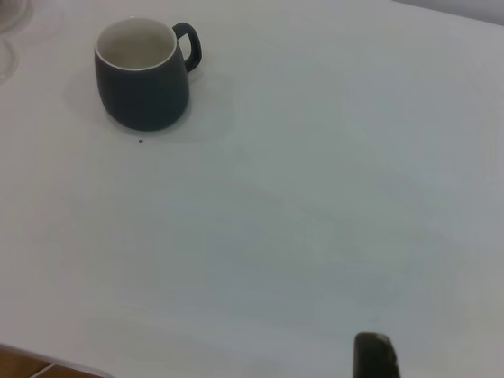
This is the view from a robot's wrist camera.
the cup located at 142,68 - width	9.2 centimetres
